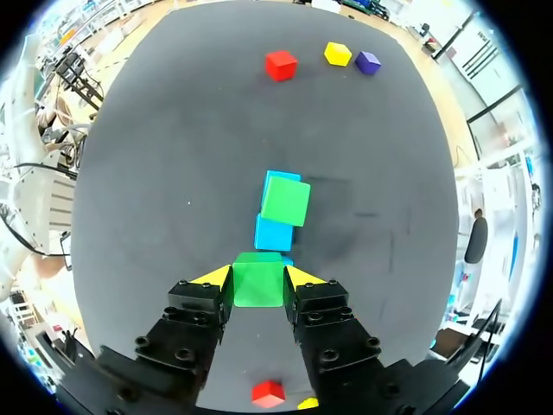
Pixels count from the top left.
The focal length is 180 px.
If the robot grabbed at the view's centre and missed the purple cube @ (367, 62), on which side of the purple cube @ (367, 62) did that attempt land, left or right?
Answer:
left
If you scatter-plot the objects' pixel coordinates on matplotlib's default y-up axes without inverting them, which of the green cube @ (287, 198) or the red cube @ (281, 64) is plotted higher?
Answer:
the green cube
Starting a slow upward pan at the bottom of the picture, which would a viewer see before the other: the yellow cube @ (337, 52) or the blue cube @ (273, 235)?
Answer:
the blue cube
